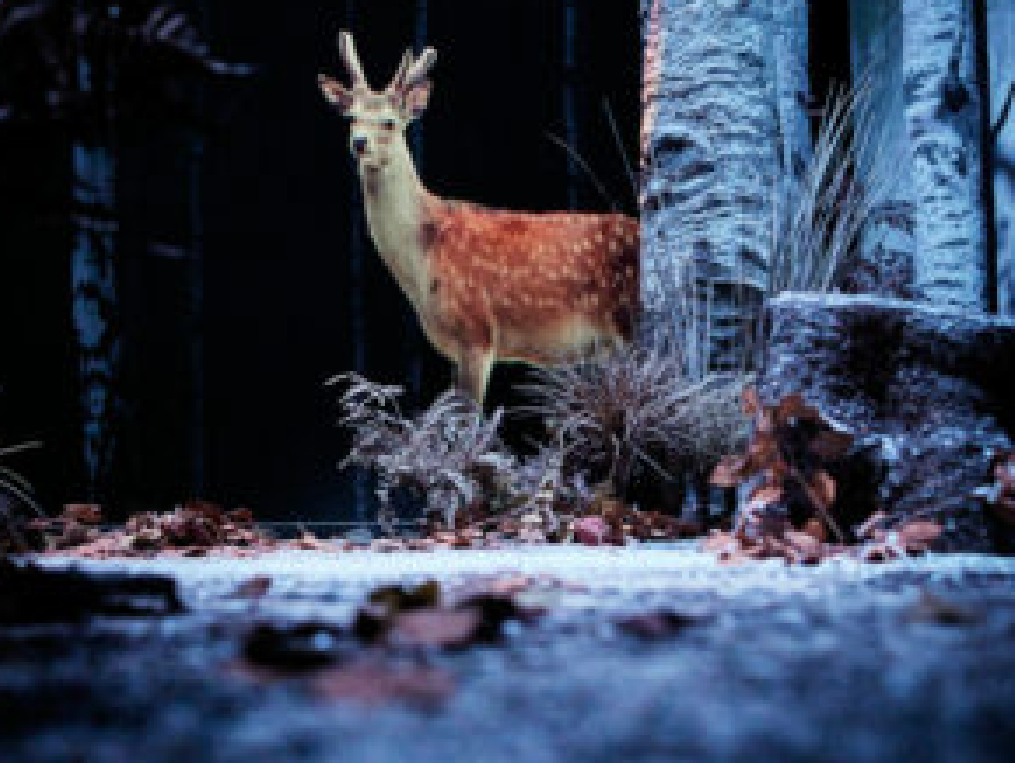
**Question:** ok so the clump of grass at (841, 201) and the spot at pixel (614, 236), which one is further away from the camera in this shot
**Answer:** The spot at pixel (614, 236)

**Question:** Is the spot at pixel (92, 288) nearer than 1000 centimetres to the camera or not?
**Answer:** Yep

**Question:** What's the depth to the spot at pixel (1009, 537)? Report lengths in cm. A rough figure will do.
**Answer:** 305 centimetres

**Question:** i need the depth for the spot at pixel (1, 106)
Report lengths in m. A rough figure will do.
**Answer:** 2.20 metres

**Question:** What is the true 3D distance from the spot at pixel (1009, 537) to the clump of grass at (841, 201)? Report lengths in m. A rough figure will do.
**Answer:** 1.35 metres

